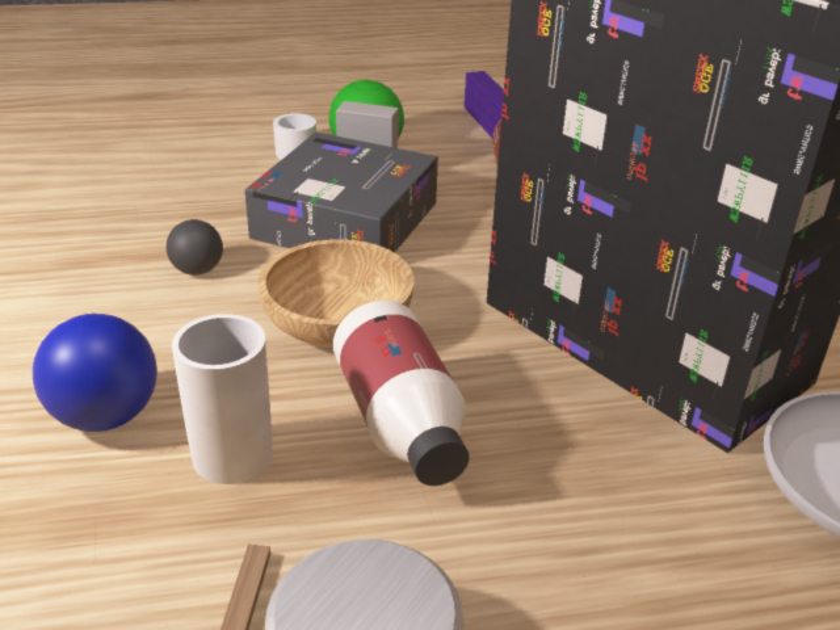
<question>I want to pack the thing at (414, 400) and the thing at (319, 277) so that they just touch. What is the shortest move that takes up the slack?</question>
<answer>1.0 cm</answer>
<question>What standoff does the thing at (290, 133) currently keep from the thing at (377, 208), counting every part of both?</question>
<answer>3.5 cm</answer>
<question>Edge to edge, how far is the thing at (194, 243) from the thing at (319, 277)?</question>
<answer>5.1 cm</answer>
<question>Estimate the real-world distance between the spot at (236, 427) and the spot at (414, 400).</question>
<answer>9.3 cm</answer>
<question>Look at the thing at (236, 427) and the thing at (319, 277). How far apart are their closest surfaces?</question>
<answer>6.6 cm</answer>
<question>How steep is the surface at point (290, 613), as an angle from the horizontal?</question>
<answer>0 deg</answer>
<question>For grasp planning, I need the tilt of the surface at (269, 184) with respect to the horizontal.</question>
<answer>0 deg</answer>
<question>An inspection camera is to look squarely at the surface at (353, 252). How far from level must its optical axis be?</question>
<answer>7 deg</answer>
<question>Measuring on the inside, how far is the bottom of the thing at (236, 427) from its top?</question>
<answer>7.7 cm</answer>
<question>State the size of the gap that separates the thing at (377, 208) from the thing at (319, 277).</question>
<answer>1.8 cm</answer>
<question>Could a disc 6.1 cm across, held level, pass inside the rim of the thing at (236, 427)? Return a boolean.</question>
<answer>False</answer>
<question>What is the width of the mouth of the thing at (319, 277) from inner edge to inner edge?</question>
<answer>9.2 cm</answer>
